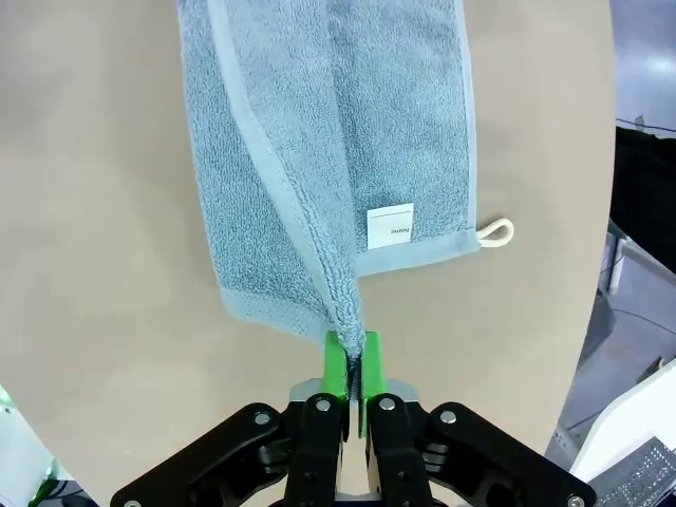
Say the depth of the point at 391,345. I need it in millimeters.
approx. 298 mm
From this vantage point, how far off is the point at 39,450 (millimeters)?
approx. 394 mm
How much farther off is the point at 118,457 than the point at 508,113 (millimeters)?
approx. 58 mm
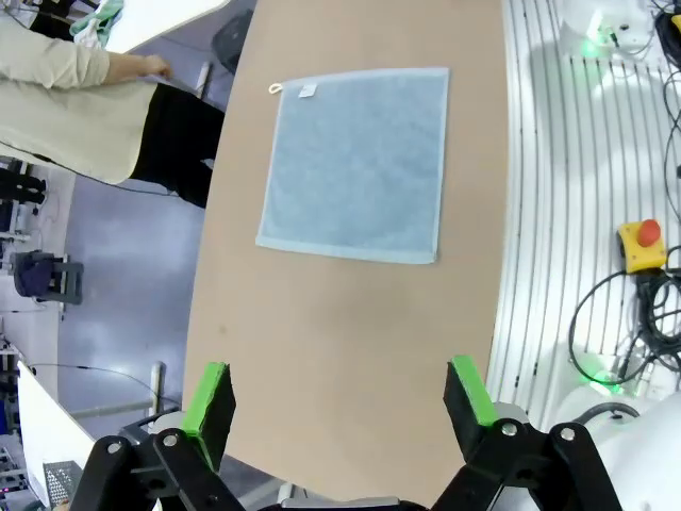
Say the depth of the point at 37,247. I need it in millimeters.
approx. 3052 mm
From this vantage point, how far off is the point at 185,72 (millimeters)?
approx. 2297 mm
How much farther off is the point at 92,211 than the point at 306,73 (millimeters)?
approx. 1927 mm
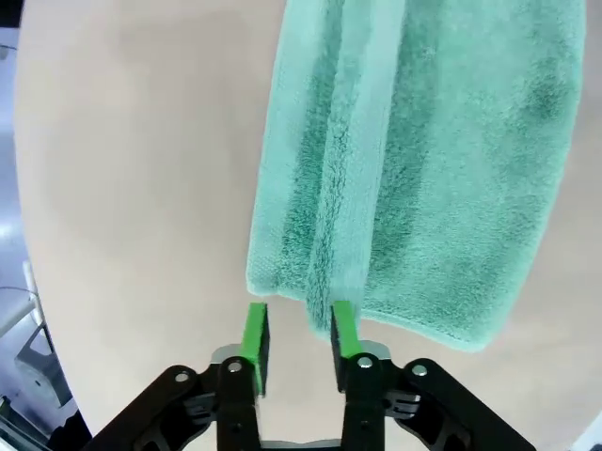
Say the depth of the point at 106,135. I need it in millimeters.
approx. 185 mm
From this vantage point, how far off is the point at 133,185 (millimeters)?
approx. 195 mm
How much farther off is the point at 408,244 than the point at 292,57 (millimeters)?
approx. 28 mm
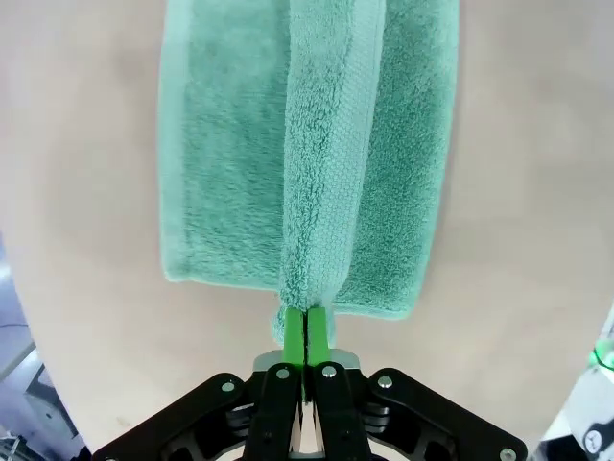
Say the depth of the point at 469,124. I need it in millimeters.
approx. 195 mm
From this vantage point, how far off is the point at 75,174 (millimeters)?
approx. 227 mm
